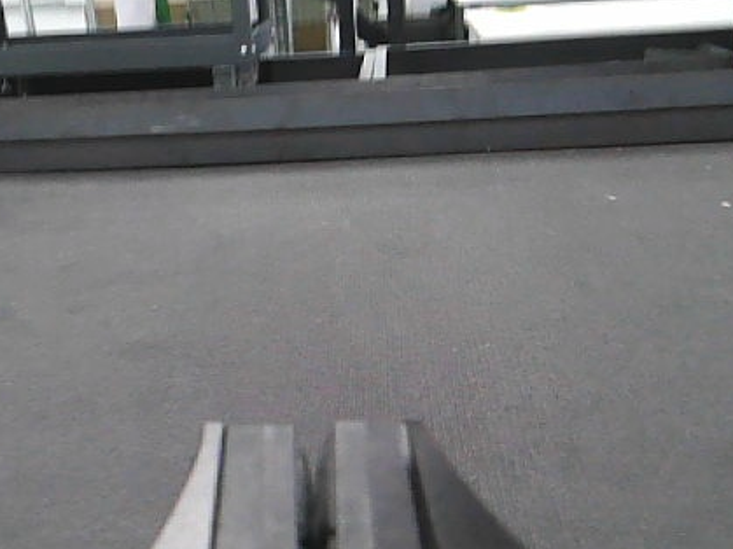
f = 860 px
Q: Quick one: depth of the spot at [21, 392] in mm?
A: 546
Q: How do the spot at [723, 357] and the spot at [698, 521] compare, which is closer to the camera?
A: spot at [698, 521]
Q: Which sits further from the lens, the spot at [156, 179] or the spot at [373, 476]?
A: spot at [156, 179]
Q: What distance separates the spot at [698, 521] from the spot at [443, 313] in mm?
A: 246
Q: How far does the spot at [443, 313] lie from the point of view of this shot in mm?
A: 622
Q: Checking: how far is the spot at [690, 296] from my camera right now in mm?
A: 629
